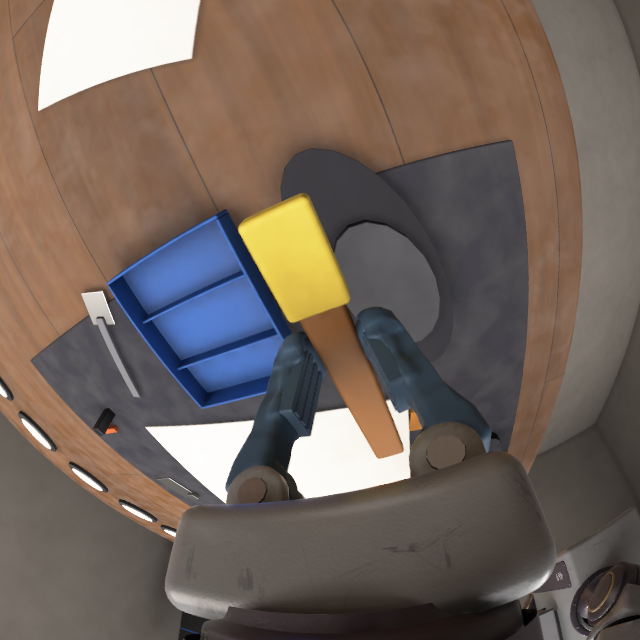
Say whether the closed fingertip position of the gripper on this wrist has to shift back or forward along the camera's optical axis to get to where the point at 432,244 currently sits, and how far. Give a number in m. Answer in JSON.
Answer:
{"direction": "forward", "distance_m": 0.100}

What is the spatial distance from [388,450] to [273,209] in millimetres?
145

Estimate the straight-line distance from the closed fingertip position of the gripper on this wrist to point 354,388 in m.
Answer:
0.022

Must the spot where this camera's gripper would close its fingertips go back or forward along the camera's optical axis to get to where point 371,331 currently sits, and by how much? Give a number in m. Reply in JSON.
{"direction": "back", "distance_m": 0.019}

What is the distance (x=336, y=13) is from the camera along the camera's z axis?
5.32 inches

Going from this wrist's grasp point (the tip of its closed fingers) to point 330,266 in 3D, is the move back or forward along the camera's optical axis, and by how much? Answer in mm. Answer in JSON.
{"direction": "back", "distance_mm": 31}

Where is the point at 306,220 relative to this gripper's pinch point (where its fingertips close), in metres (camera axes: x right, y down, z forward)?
(-0.013, -0.039, -0.039)

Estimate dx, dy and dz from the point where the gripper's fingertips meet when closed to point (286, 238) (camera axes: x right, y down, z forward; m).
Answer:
(-0.019, -0.034, -0.036)

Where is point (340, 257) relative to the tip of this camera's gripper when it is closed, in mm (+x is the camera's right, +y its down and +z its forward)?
(7, -58, 100)

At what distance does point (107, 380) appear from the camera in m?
0.336

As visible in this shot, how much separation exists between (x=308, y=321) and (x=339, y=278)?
0.82 inches

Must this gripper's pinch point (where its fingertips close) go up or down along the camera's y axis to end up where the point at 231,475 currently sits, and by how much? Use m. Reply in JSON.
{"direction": "down", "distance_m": 0.037}

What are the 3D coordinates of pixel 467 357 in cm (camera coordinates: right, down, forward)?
(17.3, 4.4, 30.8)

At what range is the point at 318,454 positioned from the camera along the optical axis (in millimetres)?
399

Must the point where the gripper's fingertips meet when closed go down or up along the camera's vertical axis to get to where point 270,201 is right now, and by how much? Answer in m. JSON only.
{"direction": "up", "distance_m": 0.107}

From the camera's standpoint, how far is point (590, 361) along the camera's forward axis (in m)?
1.332

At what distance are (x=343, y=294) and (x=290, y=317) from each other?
0.067 ft

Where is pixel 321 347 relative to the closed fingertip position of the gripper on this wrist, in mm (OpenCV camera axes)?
(-8, 1, -10)

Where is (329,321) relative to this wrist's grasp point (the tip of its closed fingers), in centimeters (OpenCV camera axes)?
(-0.5, -0.9, -1.7)

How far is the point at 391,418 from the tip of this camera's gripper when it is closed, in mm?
54
